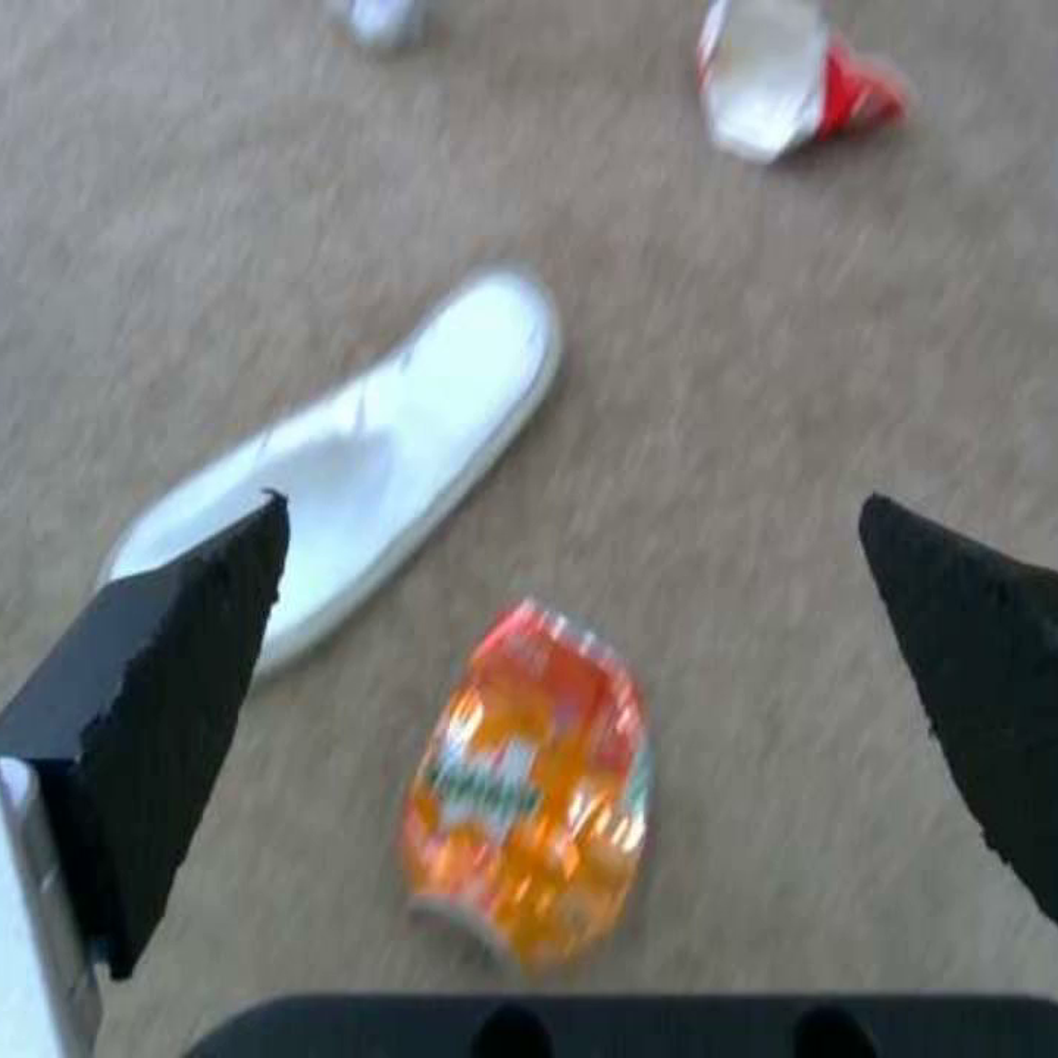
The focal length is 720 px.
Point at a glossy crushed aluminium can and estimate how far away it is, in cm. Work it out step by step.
Pixel: (528, 795)
Opposite edges: (430, 740), (644, 837)
Size in pixels = √((644 - 430)² + (837 - 740)²) = 235 px
Real size ≈ 8.8 cm
Distance from the camera = focal length · real size / size in pixels = 720 · 8.8 / 235 = 27.0 cm
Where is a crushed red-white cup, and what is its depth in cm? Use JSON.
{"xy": [786, 85], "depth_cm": 48.3}
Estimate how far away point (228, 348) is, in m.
0.448
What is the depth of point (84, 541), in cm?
38.5
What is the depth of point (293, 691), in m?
0.341
